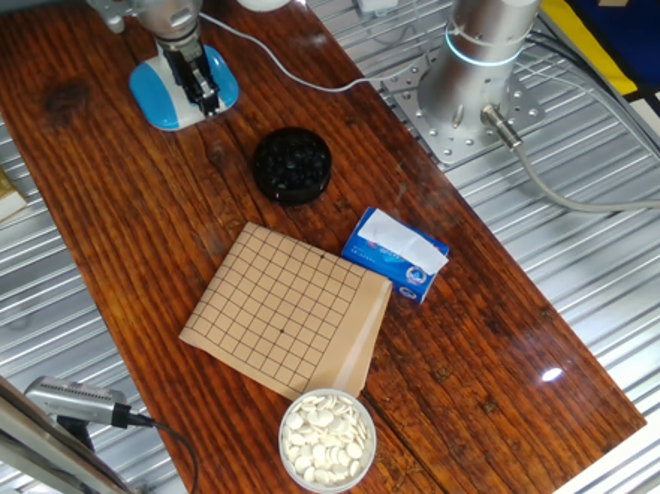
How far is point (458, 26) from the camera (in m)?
1.050
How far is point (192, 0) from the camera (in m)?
0.918
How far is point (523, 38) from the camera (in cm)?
104.4
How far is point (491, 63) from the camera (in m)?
1.070
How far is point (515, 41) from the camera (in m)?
1.037
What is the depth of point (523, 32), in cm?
102.7
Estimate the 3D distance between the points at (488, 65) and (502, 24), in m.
0.085
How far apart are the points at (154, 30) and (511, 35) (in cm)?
51.5
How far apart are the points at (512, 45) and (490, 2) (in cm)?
9.9
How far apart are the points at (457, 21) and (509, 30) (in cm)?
8.3
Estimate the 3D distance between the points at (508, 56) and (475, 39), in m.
0.064
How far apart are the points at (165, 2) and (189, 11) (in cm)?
4.3
